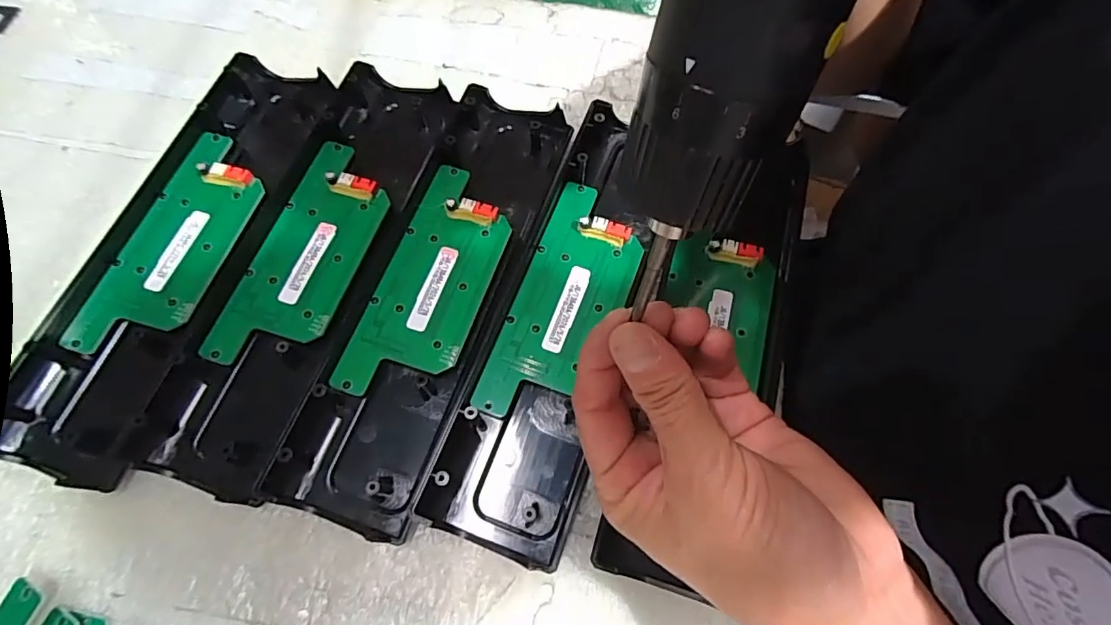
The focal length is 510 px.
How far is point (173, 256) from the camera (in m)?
0.272
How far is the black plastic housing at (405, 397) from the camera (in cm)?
27.2
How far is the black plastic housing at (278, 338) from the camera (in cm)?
27.7
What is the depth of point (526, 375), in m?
0.259
